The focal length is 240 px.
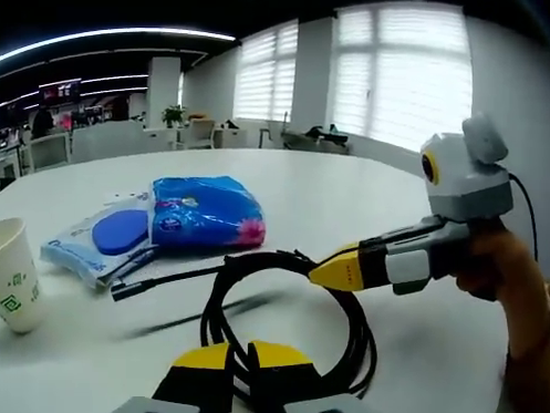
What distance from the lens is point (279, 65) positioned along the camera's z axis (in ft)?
10.79

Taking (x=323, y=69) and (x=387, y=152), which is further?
(x=323, y=69)

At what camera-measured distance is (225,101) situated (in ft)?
15.19

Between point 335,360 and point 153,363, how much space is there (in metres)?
0.13

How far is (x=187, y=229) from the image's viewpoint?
230 mm

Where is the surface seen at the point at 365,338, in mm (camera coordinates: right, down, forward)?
(77, 103, 159)

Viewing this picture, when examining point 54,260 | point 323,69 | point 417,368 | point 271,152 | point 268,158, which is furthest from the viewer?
point 323,69

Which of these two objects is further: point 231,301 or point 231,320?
point 231,301

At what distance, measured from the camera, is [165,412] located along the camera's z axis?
0.04 metres

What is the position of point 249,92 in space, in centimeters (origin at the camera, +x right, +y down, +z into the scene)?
(-41.6, -213.8, 399.1)

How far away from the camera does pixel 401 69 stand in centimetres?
179.9

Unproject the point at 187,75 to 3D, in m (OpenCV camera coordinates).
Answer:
(-2.365, -3.868, 5.686)

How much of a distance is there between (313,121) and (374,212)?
8.590 ft

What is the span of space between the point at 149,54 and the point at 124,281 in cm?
633.3

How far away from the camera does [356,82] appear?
225.6 cm

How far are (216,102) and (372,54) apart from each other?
3.82 meters

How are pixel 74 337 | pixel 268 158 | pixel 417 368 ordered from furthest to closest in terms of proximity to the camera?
pixel 268 158 > pixel 417 368 > pixel 74 337

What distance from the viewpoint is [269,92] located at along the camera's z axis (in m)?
3.55

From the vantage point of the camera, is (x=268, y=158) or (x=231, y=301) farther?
(x=268, y=158)

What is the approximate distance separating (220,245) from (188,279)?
0.06 m

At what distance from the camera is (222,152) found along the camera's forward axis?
1.02 m

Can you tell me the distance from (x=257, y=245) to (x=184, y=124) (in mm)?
3327

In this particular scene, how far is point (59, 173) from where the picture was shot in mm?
561
